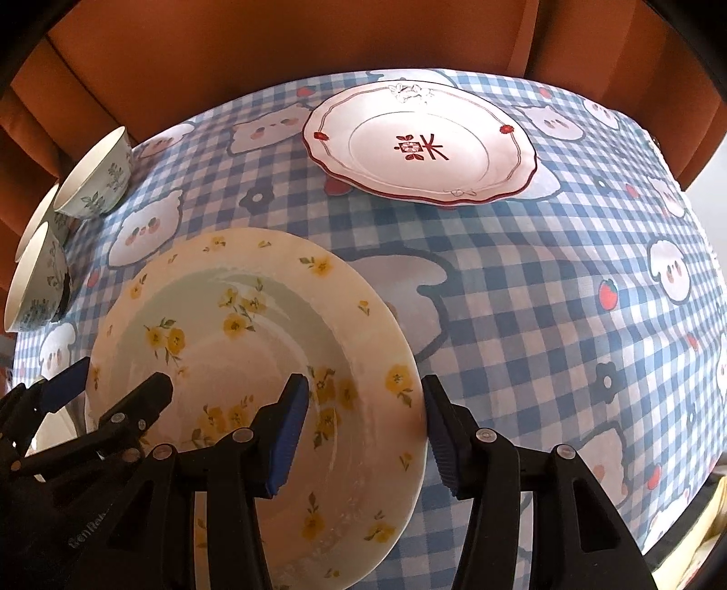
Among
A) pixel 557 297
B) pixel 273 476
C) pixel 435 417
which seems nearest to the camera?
pixel 273 476

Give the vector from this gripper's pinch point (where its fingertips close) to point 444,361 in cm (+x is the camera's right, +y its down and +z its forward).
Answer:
(4.3, -0.9, 1.4)

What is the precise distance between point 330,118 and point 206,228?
0.133 metres

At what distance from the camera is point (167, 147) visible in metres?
0.252

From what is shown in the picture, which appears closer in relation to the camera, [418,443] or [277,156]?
[418,443]

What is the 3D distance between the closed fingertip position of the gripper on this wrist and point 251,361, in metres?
0.062

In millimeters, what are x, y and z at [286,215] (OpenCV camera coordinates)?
(-54, -68, 186)

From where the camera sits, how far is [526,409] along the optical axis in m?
0.130

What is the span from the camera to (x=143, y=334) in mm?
132

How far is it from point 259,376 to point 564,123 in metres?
0.439

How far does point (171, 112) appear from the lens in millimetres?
254

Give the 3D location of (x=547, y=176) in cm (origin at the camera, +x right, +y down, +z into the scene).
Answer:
(17.0, -12.4, 19.3)

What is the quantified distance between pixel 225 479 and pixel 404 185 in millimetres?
190

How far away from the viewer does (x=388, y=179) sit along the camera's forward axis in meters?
0.181

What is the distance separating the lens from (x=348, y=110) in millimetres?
196

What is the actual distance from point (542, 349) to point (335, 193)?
0.175 meters

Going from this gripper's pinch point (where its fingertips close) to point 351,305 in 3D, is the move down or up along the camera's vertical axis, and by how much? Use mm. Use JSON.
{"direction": "up", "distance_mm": 39}

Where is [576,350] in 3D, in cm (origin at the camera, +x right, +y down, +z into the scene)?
(13.7, 2.5, 13.9)

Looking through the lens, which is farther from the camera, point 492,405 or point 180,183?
point 180,183

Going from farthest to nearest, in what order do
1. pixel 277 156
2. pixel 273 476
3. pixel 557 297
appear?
pixel 277 156, pixel 557 297, pixel 273 476

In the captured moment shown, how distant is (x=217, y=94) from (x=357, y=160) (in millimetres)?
276

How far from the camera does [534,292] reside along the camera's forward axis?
0.154m

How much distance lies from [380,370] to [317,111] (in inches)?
8.06

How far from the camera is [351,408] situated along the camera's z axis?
0.110 meters

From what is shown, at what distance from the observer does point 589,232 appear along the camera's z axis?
17.0cm

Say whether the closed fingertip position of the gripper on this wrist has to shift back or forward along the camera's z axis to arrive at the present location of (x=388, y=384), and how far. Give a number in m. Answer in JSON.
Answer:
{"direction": "back", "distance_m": 0.021}
